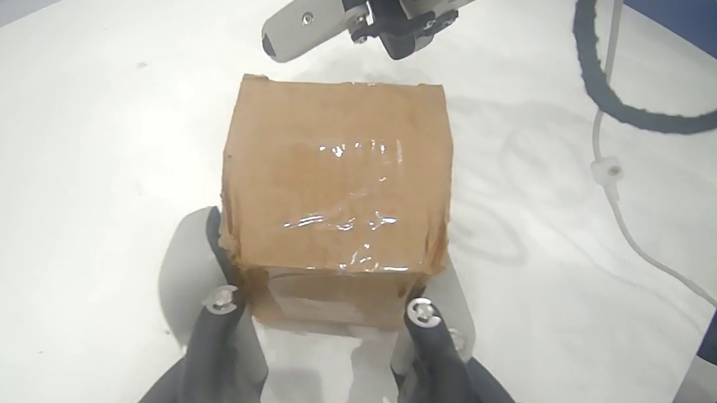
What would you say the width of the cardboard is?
7.2 centimetres

